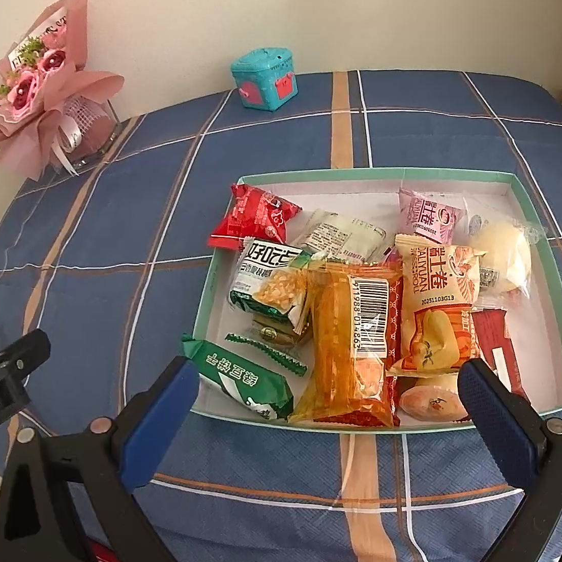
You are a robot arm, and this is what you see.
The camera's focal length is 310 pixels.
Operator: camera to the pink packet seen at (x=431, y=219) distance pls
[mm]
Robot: Approximately 239 millimetres.
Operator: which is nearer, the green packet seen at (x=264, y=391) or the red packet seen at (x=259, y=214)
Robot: The green packet is nearer.
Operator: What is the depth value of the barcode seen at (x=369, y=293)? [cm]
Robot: Close to 17.8 centimetres.
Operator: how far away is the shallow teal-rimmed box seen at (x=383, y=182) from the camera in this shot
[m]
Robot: Looks like 0.303 metres.
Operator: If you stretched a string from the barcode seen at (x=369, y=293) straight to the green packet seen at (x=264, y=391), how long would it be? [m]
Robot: Looks like 0.089 metres.
